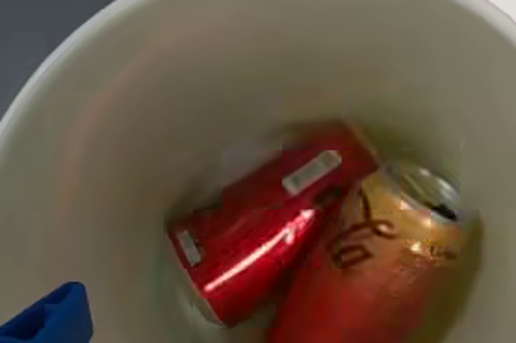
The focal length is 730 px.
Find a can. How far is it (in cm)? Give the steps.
Position in the image: (379, 269)
Opposite edges: (310, 255), (418, 323)
Span in pixels = √((418 - 310)² + (323 - 255)²) = 128 px
Actual span ≈ 6.3 cm
Depth = focal length · actual span / span in pixels = 730 · 6.3 / 128 = 35.9 cm
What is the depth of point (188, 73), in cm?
29.0
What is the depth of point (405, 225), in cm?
35.0
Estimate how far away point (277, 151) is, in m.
0.413
